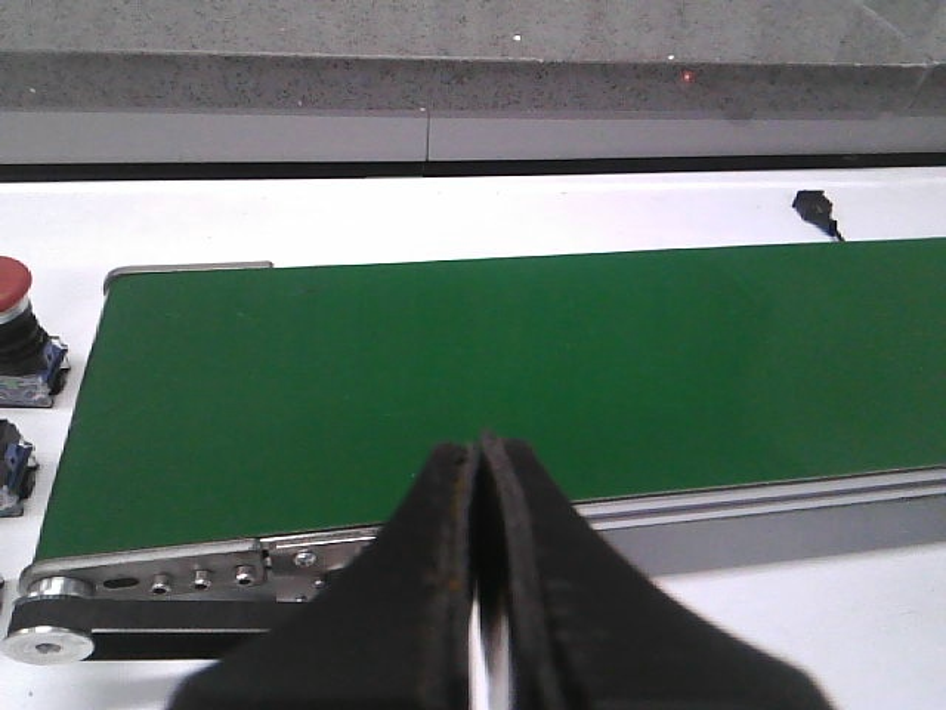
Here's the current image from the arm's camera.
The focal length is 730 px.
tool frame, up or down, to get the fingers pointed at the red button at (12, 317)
Down
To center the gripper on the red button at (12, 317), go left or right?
Left
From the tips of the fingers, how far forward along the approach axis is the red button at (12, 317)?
9.0 in
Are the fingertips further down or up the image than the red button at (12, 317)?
Down
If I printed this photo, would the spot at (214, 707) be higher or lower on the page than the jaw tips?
Lower
